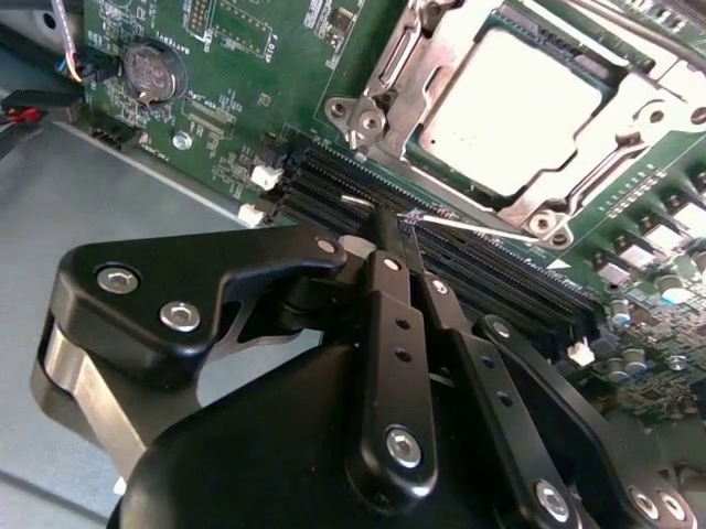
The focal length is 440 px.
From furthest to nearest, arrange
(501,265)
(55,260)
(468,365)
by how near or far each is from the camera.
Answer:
(501,265) → (55,260) → (468,365)

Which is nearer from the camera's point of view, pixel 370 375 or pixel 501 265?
pixel 370 375

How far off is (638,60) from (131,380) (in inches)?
5.72

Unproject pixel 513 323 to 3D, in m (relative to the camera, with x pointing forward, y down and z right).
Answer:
(0.194, 0.027, 0.072)

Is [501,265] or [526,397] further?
[501,265]

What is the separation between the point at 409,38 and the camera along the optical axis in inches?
4.93

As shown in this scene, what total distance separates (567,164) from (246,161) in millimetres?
119

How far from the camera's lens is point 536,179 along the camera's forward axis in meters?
0.142

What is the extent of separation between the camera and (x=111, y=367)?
0.232 ft

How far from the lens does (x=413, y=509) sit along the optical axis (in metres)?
0.062

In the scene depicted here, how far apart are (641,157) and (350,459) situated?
12.7 centimetres

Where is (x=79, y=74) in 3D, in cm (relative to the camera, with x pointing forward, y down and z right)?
(15.2, -6.6, -9.6)

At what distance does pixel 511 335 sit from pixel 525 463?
0.051 m

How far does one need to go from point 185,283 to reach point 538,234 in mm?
125

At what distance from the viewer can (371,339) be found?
0.275 feet

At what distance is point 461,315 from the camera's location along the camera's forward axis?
0.118 meters

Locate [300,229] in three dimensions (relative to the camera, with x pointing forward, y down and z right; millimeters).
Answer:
(116, -9, -14)

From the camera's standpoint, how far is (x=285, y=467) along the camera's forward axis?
60mm

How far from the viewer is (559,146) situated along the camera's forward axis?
0.134 meters

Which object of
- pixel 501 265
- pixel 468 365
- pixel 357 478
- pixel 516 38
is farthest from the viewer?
pixel 501 265

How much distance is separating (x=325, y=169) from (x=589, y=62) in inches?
3.58

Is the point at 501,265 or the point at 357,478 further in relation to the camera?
the point at 501,265

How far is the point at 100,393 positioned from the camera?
0.226 feet
